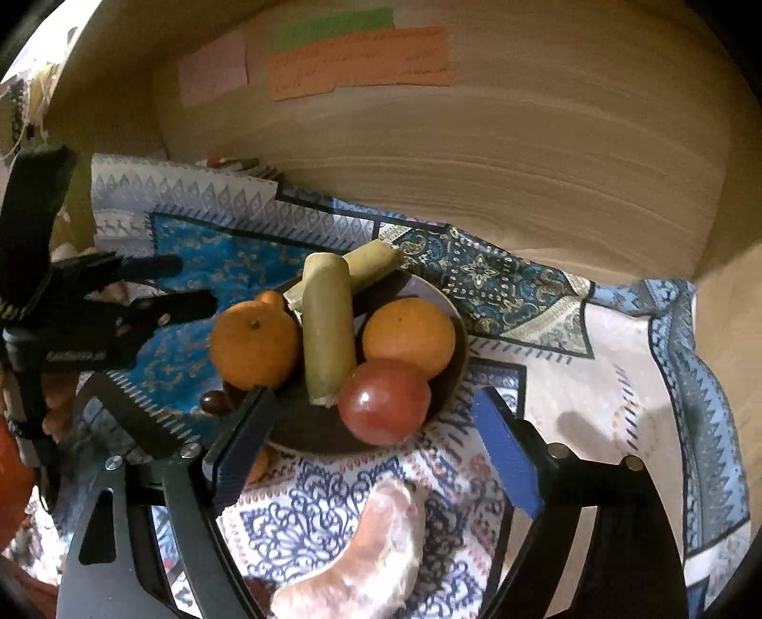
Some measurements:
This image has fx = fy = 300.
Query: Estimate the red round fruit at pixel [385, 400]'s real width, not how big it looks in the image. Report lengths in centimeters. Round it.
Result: approximately 5 cm
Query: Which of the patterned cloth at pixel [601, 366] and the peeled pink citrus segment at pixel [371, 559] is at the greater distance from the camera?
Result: the patterned cloth
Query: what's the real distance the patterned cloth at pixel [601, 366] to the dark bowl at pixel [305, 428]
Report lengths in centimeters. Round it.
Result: approximately 25 cm
